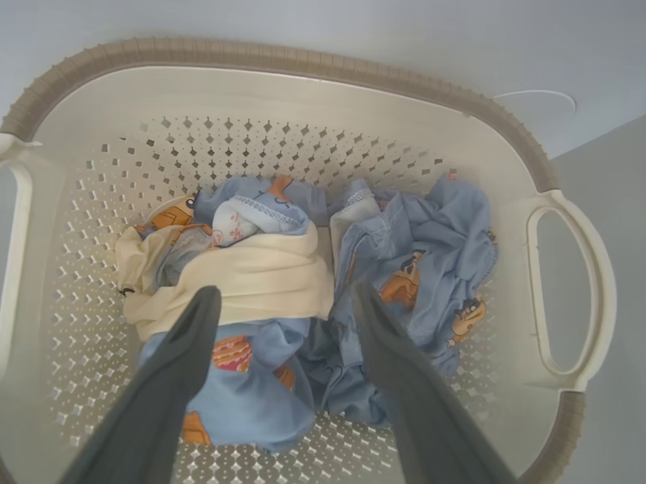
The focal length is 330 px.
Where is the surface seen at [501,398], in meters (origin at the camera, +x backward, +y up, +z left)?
(-0.213, -0.096, -0.108)

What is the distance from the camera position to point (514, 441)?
0.195 m

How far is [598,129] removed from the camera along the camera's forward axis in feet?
0.906

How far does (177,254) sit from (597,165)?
0.466 meters

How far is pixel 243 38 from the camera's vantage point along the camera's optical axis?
5.96 inches

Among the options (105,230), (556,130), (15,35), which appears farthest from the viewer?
(556,130)

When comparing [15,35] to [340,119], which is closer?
[15,35]

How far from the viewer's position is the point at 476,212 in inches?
8.85

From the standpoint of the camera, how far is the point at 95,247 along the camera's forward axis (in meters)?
0.186

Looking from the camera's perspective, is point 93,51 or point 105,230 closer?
point 93,51

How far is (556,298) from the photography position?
35.2cm

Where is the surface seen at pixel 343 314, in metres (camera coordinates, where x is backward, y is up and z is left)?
(-0.245, -0.053, -0.014)

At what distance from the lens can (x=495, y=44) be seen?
17.0cm

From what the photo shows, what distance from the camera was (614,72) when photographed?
0.200m

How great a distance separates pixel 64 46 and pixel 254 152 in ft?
0.381

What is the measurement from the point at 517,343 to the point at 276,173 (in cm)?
19.5

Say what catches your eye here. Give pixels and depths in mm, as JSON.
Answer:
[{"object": "beige cloth", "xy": [263, 269], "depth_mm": 164}]

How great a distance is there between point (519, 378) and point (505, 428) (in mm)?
30
